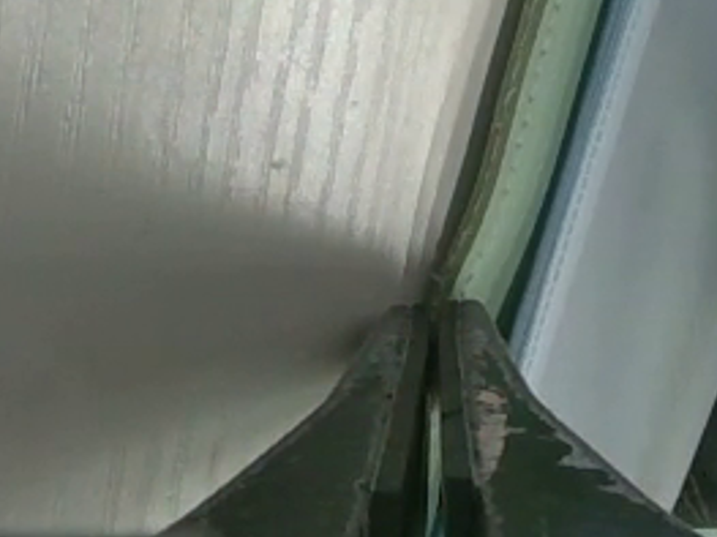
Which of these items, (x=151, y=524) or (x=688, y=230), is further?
(x=688, y=230)

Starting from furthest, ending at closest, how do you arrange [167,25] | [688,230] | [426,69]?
[688,230] → [426,69] → [167,25]

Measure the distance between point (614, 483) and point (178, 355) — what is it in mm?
58

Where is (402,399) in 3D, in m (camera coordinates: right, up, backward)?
(0.004, -0.012, -0.109)

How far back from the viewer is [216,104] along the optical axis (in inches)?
4.77

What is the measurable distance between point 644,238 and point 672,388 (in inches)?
1.08

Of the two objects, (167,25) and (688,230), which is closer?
(167,25)

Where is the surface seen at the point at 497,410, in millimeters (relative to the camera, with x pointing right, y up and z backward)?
(12, -12, -104)

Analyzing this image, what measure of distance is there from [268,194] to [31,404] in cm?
3.2

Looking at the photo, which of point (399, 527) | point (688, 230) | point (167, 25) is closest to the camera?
point (399, 527)

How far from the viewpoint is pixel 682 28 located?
0.15 meters

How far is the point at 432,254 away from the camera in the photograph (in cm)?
14.8

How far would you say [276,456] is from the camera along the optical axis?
96 millimetres

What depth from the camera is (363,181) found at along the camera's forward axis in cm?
13.7

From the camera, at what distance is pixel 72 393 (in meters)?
0.12

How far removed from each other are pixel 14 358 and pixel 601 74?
7.7 centimetres

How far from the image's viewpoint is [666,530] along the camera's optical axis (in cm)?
7.7

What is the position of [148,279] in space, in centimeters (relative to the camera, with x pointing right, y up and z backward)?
(-2.1, -0.1, -12.4)

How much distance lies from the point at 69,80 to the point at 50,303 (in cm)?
2.2

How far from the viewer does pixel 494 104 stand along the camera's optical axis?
0.14 metres

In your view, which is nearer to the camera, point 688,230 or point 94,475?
point 94,475

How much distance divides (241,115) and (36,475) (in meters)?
0.04

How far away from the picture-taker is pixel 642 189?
157 mm
